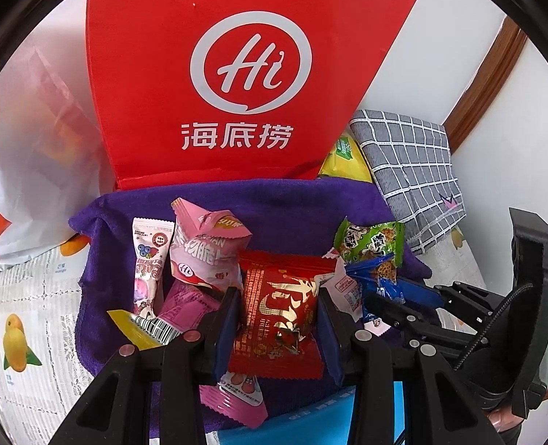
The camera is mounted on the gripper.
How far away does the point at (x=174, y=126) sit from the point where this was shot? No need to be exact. Approx. 6 inches.
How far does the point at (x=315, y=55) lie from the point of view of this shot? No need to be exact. Approx. 5 inches.
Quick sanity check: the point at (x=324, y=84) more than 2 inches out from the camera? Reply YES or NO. YES.
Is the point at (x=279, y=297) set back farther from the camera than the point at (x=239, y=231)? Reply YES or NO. NO.
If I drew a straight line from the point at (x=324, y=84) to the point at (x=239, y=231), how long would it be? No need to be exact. Approx. 5 inches.
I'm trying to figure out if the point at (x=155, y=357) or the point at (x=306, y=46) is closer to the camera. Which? The point at (x=155, y=357).
